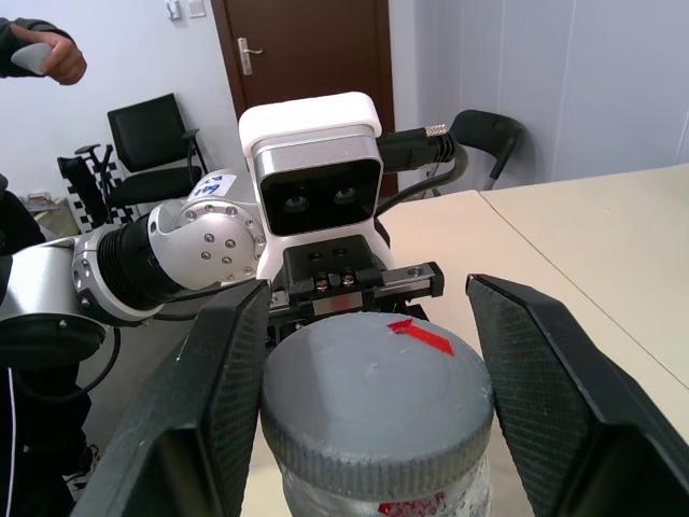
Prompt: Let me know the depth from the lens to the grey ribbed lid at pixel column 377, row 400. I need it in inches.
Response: 3.1 inches

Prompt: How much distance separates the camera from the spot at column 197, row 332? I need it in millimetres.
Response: 70 millimetres

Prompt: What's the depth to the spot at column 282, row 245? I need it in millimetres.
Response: 184 millimetres

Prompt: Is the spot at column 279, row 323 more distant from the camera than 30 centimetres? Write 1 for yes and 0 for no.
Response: 0

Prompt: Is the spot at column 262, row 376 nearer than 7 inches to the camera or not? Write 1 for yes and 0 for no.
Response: 1

